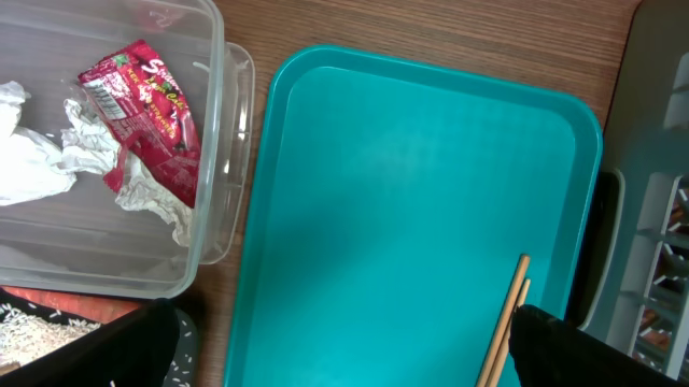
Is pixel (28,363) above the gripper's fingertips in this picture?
No.

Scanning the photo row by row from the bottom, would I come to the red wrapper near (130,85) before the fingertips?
No.

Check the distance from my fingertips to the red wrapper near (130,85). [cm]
About 27 centimeters from the red wrapper near (130,85).

